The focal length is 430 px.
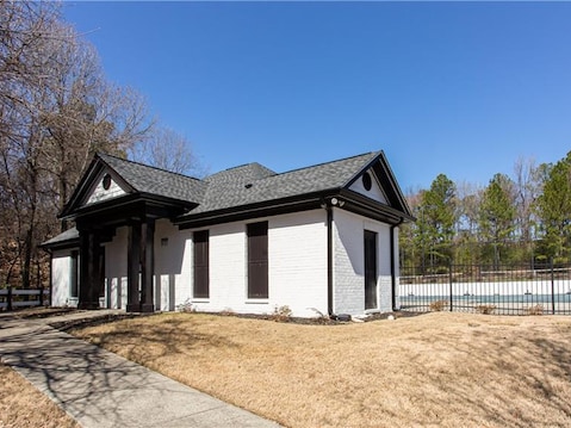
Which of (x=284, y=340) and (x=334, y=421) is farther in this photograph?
(x=284, y=340)

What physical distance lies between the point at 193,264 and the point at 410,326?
25.3 feet

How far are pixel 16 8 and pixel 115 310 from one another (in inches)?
432

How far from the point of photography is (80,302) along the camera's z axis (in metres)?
16.9

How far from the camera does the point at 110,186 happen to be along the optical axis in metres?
15.7

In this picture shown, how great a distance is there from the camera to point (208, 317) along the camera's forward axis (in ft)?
38.8

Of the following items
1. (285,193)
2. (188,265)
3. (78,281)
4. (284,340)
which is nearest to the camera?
(284,340)

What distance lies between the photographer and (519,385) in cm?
565

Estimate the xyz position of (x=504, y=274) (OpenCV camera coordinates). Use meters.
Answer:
(13.56, 3.76, 25.44)

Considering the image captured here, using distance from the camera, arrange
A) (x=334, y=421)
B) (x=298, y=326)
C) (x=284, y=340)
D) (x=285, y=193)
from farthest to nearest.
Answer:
(x=285, y=193), (x=298, y=326), (x=284, y=340), (x=334, y=421)

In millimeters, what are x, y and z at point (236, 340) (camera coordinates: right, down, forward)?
(-959, 2516, 8572)

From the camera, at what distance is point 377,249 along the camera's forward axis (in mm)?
13838

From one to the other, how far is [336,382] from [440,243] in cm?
2878

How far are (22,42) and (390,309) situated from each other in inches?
480

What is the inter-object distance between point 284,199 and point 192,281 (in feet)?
15.6

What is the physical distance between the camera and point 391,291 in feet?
48.0

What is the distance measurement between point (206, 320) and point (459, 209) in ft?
112

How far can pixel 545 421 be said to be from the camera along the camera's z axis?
4.78 metres

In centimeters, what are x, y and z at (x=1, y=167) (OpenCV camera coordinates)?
(-1422, -234, 2250)

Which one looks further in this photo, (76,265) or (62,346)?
(76,265)

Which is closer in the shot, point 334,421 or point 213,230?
point 334,421

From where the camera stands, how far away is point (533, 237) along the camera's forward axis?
3099cm

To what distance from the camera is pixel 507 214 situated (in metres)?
30.9
